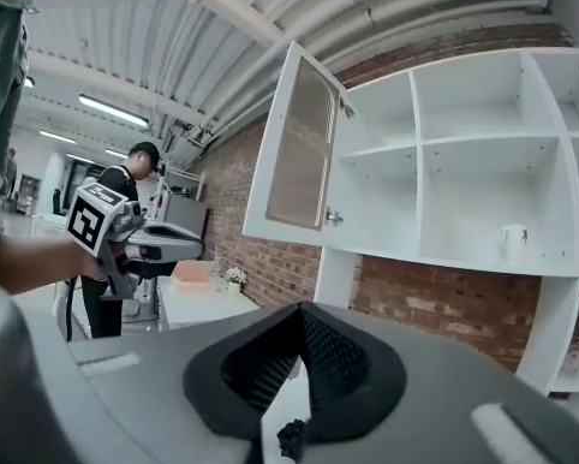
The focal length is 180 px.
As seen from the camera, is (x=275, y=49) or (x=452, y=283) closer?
(x=452, y=283)

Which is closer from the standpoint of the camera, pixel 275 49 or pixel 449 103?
pixel 449 103

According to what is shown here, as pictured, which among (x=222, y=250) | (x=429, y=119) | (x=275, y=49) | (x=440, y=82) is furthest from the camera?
(x=222, y=250)

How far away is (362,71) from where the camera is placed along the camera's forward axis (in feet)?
2.947

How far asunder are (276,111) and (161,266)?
0.445m

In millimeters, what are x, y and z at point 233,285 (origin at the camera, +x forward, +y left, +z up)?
(1445, 453, -437)

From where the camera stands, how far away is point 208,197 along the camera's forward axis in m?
2.495

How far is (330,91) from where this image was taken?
0.550 meters

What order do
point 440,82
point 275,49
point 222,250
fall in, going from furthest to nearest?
1. point 222,250
2. point 275,49
3. point 440,82

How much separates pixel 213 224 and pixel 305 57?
2051 mm

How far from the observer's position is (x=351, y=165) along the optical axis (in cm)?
62.9

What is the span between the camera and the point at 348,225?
0.650 m

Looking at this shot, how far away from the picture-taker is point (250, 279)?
1.431 m

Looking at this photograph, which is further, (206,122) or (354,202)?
(206,122)

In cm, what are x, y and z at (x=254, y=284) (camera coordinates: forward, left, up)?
(138.5, 27.3, -40.4)

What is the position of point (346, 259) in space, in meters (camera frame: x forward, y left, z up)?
(0.704, -0.225, -0.110)

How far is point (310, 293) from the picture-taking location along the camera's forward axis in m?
0.996

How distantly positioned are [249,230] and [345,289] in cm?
50.2

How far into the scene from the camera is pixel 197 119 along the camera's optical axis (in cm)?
234.0

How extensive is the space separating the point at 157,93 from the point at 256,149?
1.892 m

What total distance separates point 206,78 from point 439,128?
7.869 ft

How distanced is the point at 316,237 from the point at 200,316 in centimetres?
82.3

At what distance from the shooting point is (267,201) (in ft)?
1.441
